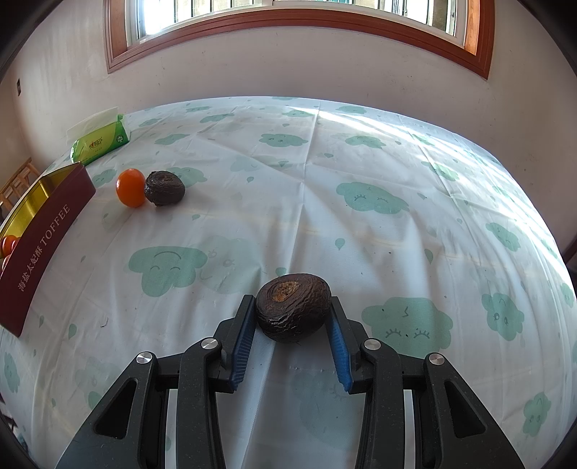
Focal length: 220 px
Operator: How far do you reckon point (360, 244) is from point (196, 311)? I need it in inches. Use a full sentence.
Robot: Going straight from point (360, 244) to point (196, 311) covers 4.8 inches.
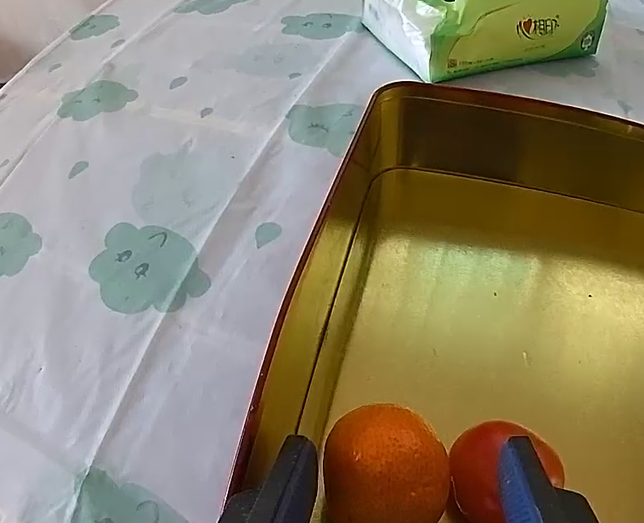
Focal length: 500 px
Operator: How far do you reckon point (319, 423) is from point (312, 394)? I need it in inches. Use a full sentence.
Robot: Going straight from point (319, 423) to point (312, 394) covers 0.4 inches.
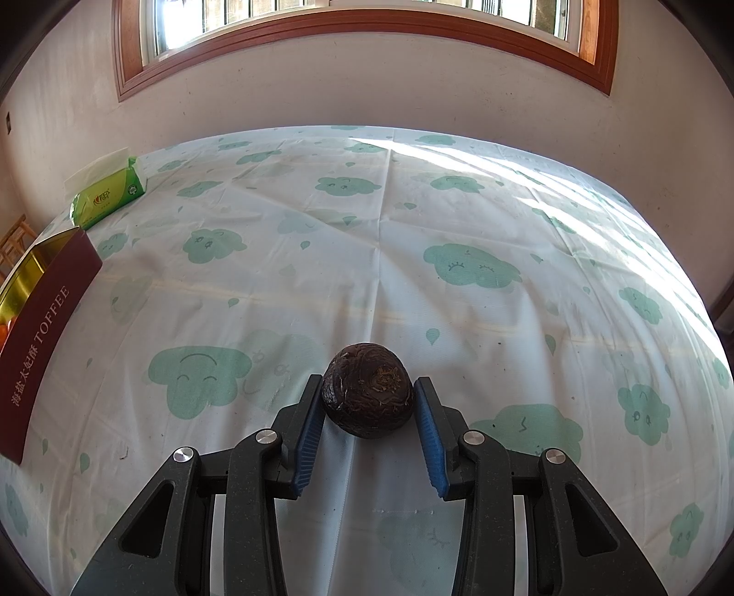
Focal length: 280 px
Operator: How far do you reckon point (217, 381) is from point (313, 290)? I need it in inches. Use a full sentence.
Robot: Going straight from point (217, 381) to point (313, 290) covers 3.0 inches.
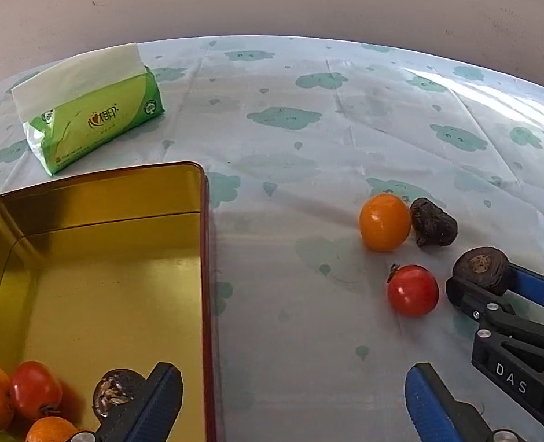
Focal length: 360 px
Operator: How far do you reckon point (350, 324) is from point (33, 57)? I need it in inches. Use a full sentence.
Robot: Going straight from point (350, 324) to point (33, 57) covers 39.0 inches.
